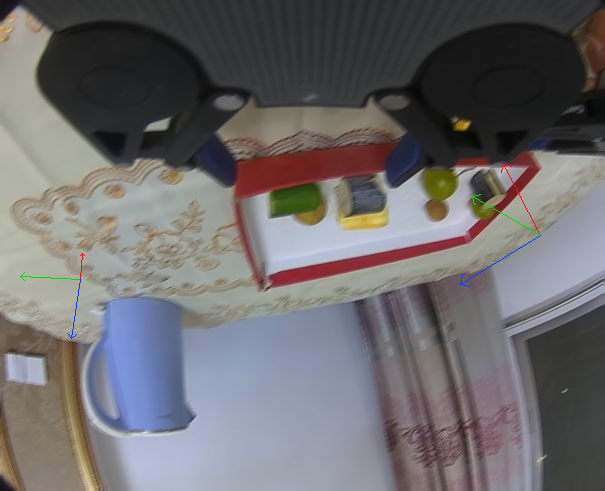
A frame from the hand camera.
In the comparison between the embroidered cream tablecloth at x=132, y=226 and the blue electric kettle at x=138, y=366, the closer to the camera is the embroidered cream tablecloth.
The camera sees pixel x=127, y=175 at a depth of 17.5 cm.
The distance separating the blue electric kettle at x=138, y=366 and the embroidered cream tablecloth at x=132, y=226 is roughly 26.2 cm.
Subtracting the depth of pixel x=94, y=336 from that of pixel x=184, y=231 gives -28.3 cm.
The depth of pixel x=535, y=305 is 80.0 cm.
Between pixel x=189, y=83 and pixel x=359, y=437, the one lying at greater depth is pixel x=359, y=437.
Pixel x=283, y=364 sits 111.1 cm from the camera.
